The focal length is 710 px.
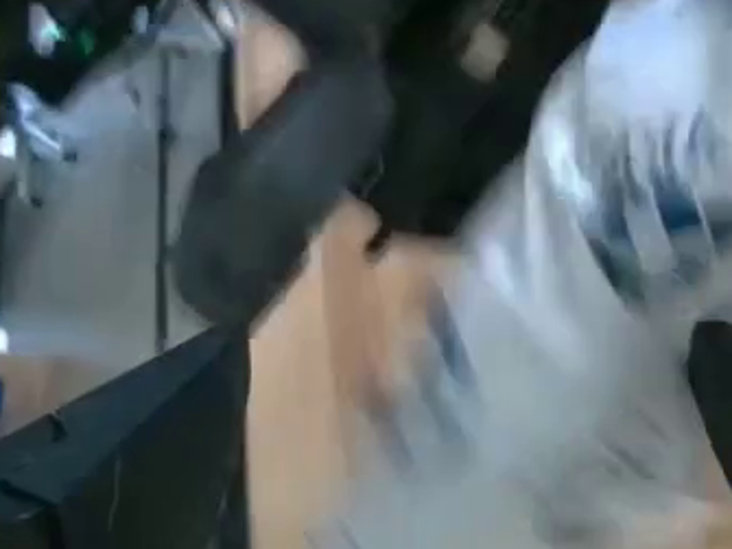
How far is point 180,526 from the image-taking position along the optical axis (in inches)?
3.32

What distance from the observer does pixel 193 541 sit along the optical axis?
88mm

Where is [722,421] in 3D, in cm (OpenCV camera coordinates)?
(5.0, 2.0, 9.5)

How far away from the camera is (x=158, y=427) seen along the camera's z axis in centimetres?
7.8

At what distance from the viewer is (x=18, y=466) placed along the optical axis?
66mm

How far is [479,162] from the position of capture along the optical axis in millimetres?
152

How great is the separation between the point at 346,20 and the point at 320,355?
0.748 feet

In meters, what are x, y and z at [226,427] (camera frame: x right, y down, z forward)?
(-0.018, 0.020, 0.097)

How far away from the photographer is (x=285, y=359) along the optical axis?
1.168 ft

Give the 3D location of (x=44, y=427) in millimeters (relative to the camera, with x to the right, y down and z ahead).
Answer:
(-32, 15, 74)

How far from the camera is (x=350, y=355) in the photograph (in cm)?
32.0

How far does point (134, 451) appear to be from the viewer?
7.3 centimetres

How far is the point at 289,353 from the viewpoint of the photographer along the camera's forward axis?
354mm
